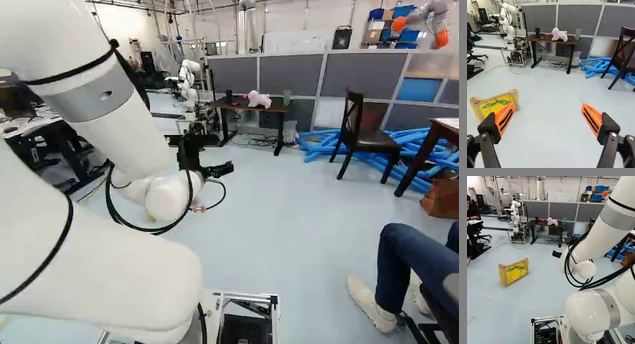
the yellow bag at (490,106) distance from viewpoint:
3.0 ft
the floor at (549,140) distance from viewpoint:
2.8 ft
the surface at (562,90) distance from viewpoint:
4.7 ft
